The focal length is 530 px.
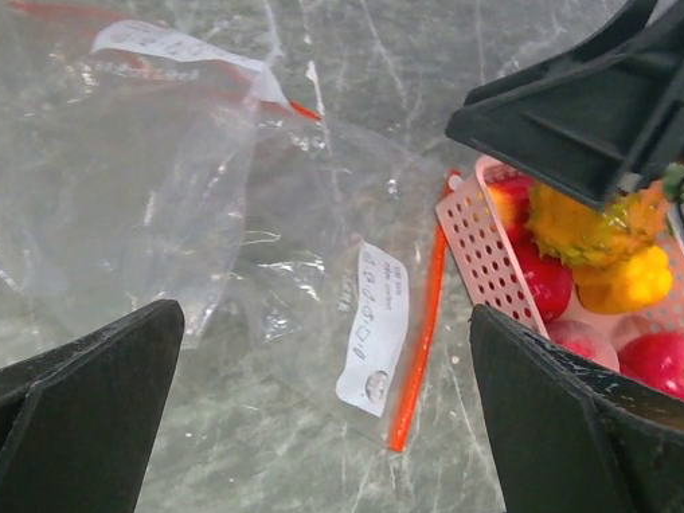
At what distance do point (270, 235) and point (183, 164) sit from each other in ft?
0.296

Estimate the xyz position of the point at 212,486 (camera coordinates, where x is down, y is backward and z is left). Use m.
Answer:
(0.162, -0.370, 0.091)

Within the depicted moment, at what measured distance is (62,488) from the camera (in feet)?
0.292

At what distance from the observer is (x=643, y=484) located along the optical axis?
6.3 centimetres

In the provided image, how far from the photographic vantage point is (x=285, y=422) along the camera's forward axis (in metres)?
0.400

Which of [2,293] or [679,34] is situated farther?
[2,293]

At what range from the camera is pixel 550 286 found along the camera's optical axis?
442 mm

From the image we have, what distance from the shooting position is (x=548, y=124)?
232 mm

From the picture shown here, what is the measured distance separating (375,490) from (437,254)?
21.1 centimetres

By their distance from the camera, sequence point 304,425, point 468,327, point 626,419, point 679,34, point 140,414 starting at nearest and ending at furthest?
point 626,419
point 140,414
point 679,34
point 304,425
point 468,327

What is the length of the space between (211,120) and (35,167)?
0.138 meters

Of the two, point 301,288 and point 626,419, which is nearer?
point 626,419

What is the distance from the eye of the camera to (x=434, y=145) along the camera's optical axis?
527 millimetres

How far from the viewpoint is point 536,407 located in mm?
97

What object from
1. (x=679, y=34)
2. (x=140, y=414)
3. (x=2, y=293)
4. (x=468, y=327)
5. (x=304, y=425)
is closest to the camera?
(x=140, y=414)

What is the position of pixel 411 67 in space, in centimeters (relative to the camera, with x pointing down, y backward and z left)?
(-19.6, -54.3, -7.3)

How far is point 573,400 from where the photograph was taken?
8.2 cm

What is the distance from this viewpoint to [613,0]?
0.719 metres

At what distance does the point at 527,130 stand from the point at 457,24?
407 mm

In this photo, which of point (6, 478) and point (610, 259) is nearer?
point (6, 478)

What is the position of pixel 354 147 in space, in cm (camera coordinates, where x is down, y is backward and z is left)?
(-10.2, -49.0, -1.1)

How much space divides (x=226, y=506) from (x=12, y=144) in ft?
0.993

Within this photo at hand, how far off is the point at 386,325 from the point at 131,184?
22.6cm
